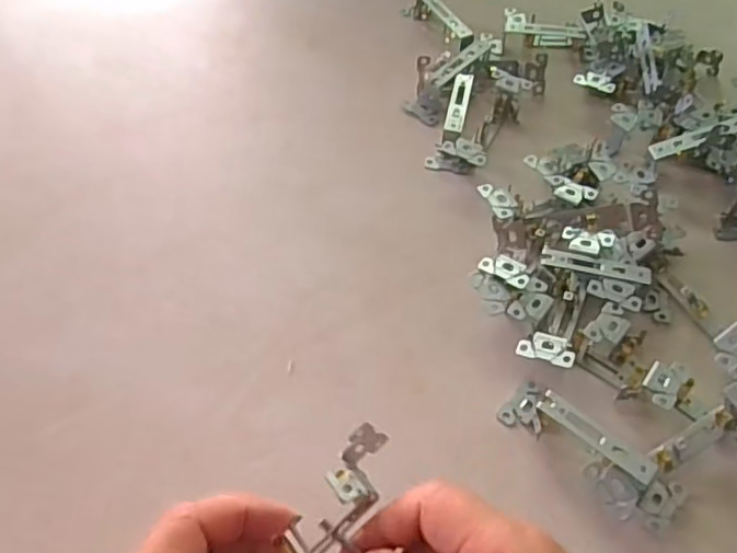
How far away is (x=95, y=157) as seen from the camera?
53.3 cm

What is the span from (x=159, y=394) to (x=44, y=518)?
3.22 inches

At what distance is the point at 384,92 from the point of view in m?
0.58

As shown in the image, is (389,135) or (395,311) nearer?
(395,311)

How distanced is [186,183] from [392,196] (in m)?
0.15

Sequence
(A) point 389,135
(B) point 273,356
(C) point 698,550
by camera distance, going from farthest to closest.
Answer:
(A) point 389,135
(B) point 273,356
(C) point 698,550

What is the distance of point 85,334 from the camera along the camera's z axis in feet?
1.46

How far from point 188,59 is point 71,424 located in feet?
1.08

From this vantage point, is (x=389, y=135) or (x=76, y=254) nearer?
(x=76, y=254)

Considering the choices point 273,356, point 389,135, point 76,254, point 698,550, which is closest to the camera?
point 698,550

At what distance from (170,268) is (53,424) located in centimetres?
11.7

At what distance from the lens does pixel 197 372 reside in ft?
1.40

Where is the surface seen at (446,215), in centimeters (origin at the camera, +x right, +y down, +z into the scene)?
(5.5, -4.3, 49.3)

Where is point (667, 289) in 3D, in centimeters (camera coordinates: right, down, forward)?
(19.8, 0.9, 45.3)

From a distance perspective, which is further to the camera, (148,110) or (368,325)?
(148,110)

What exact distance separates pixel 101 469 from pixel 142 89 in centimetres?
31.9

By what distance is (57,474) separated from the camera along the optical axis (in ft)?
1.28

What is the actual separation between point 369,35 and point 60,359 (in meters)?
0.37

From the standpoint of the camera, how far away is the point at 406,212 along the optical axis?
496 mm

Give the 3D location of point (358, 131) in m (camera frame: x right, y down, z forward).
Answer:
(-0.007, -0.114, 0.553)

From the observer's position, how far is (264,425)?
1.329 feet

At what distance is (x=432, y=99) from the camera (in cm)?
55.1

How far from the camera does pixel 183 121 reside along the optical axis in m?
0.56
